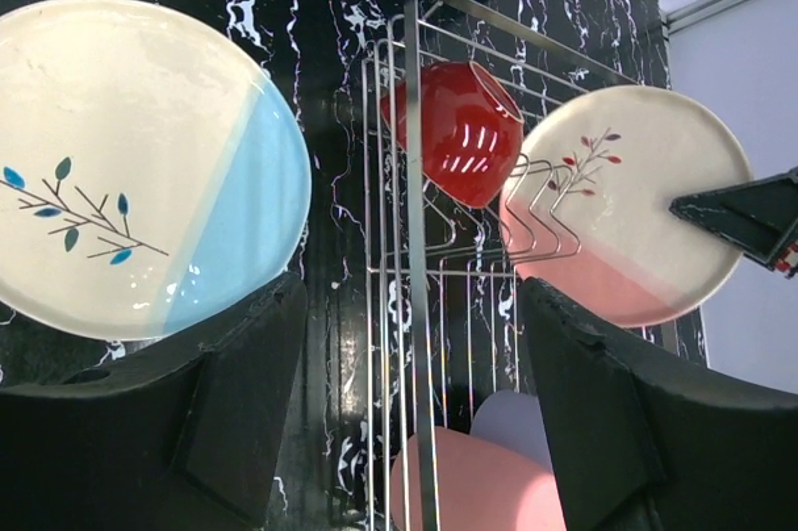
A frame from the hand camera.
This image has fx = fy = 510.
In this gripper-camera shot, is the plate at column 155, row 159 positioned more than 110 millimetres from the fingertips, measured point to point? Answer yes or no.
yes
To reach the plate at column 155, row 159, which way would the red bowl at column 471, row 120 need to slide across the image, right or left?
left
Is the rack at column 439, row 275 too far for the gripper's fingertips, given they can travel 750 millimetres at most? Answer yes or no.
no
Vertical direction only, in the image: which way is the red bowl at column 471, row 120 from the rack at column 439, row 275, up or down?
up
